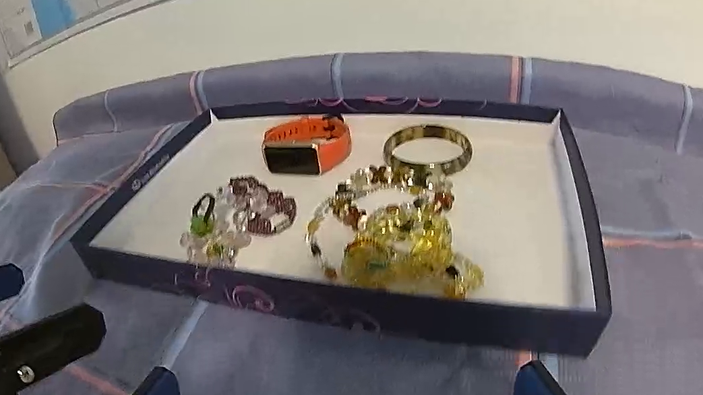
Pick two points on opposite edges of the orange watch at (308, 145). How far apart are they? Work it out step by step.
Actual size ≈ 6.2 cm
Opposite edges: (262, 145), (350, 145)
Size in pixels = 350 - 262 = 88 px
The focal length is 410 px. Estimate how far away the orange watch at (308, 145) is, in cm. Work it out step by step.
Distance = focal length × actual size / size in pixels = 410 × 6.2 / 88 = 28.9 cm
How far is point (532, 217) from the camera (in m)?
0.221
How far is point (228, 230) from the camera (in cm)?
24.9
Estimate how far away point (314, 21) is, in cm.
35.4
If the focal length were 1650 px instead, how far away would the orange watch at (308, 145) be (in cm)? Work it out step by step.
Distance = focal length × actual size / size in pixels = 1650 × 6.2 / 88 = 116.2 cm
